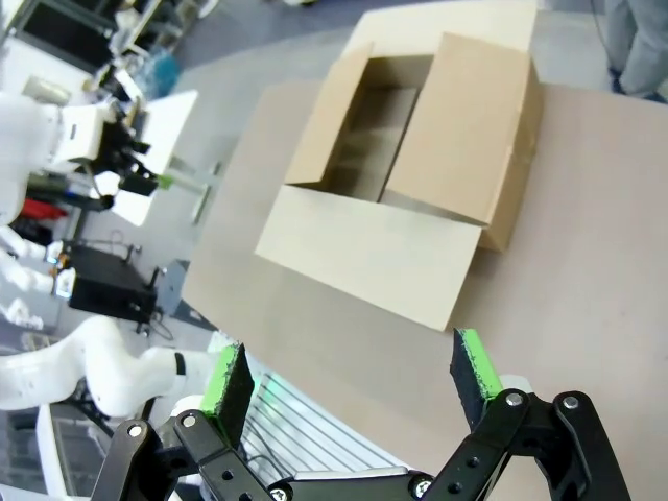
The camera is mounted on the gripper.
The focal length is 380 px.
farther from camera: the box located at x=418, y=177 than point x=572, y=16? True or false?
false
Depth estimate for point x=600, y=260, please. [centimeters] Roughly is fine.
39 cm
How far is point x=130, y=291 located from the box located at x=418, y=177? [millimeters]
2587 mm
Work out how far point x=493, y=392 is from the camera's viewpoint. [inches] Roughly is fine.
4 in
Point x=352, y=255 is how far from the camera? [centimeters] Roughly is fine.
48 cm
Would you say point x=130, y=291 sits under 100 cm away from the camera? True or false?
false
